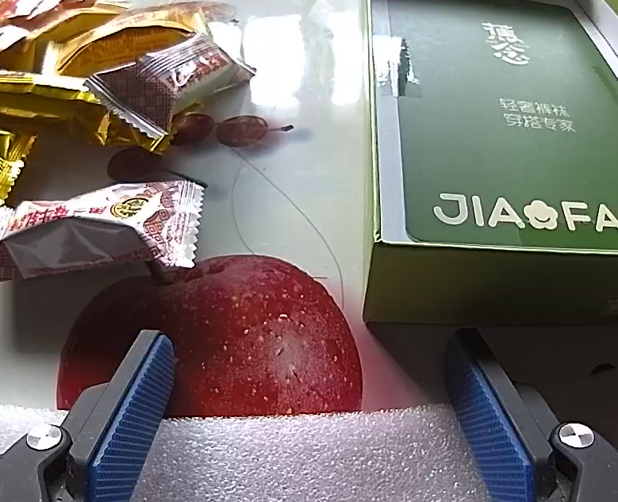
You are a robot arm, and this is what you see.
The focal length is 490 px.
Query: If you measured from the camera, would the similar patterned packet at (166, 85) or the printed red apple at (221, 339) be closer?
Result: the printed red apple
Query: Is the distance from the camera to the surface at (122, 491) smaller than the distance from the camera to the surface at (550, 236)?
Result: yes
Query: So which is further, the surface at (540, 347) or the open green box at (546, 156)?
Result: the open green box at (546, 156)
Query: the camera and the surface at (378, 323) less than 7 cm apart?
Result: no
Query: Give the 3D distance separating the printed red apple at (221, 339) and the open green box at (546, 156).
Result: 13.3 cm
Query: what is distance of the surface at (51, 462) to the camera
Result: 6.9 cm
